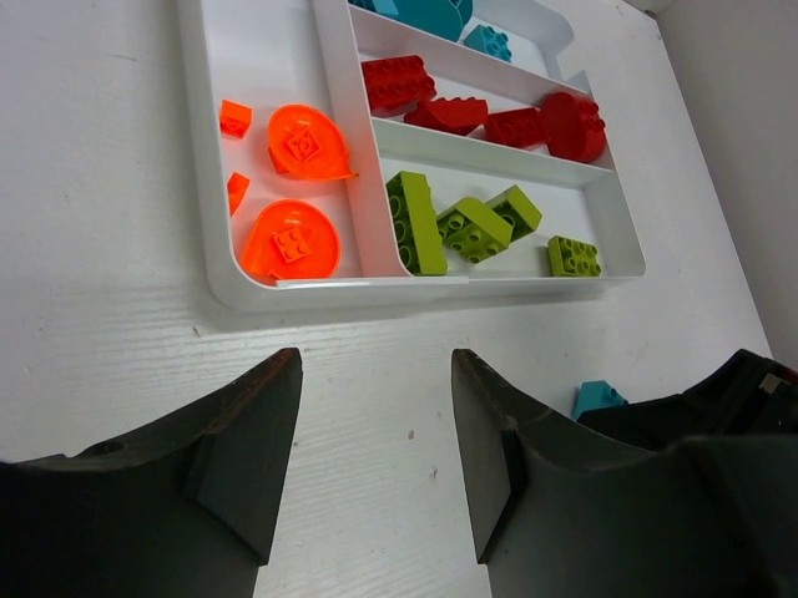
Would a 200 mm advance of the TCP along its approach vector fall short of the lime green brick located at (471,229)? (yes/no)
No.
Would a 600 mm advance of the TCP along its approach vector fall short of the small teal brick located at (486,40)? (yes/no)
No.
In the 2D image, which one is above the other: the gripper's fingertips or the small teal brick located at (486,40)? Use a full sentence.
In the 2D image, the small teal brick located at (486,40) is above the gripper's fingertips.
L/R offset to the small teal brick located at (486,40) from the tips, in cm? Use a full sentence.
I need to move sideways to line up with the small teal brick located at (486,40), and the move is 7.7 cm to the right.
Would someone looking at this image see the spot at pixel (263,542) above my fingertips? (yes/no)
No.
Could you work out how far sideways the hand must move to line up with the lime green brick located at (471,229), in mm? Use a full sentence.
The off-center distance of the lime green brick located at (471,229) from the gripper centerline is 51 mm to the right.
